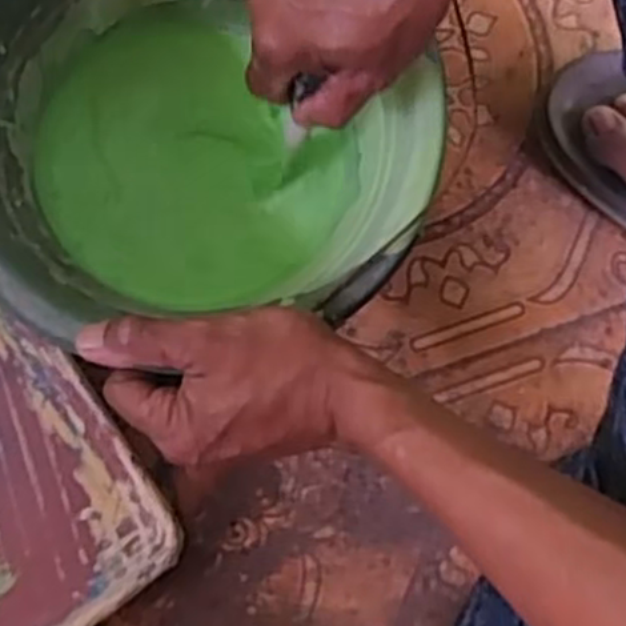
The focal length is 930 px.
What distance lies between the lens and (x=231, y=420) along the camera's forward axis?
398mm

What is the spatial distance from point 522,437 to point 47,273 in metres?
0.307

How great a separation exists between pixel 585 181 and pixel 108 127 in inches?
12.01

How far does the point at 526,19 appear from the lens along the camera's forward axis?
2.048 ft

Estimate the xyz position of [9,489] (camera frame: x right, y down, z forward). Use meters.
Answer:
(-0.170, 0.096, 0.536)

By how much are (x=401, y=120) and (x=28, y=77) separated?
213mm

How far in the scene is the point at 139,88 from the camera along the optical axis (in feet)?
1.852

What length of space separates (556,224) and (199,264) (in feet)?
0.766

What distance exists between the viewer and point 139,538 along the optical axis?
0.535 m

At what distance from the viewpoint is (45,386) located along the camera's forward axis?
1.757ft

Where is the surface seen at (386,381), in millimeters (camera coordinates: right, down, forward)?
(28, 25, 382)

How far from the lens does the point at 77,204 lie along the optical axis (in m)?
0.555

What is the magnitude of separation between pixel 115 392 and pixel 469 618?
6.76 inches

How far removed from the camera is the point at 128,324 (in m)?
0.403

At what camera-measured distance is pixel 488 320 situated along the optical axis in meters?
0.605

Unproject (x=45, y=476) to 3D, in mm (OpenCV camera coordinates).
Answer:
(-150, 88, 535)

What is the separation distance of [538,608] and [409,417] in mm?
77

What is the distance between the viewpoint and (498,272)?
0.608 metres
